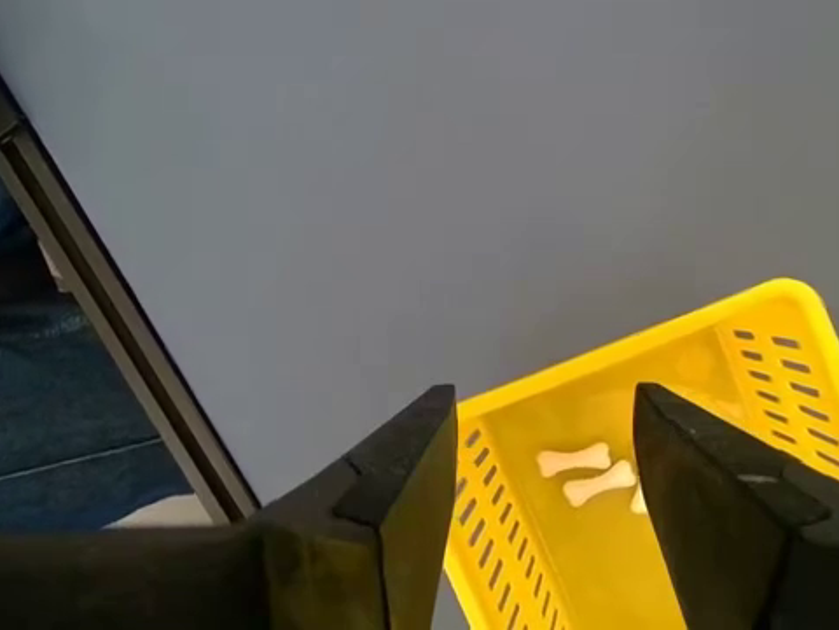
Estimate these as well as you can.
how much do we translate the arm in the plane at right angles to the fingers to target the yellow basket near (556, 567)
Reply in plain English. Move the gripper 1.1 cm right and 10.6 cm down.
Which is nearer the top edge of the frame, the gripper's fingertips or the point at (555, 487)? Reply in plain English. The gripper's fingertips are closer to the top edge than the point at (555, 487).
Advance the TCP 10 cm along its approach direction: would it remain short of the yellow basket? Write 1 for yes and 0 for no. 0
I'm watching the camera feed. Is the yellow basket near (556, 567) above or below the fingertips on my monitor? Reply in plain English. In the shot, the yellow basket near (556, 567) is below the fingertips.
